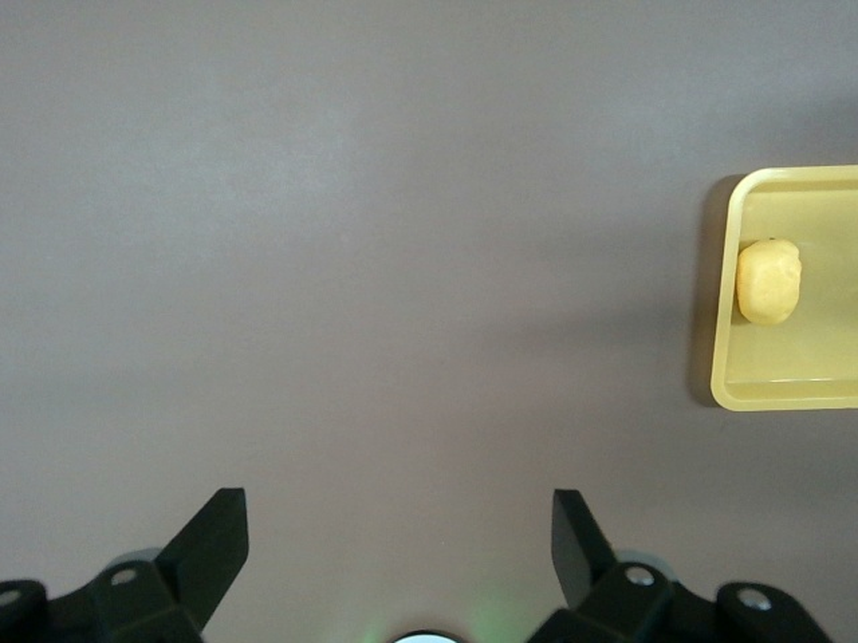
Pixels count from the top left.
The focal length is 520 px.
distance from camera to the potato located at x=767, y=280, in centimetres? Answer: 52.3 centimetres
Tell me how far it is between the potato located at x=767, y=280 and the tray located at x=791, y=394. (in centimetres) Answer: 15.3 centimetres
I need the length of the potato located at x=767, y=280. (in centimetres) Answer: 8.7 centimetres
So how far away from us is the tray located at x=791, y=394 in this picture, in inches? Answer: 23.0 inches
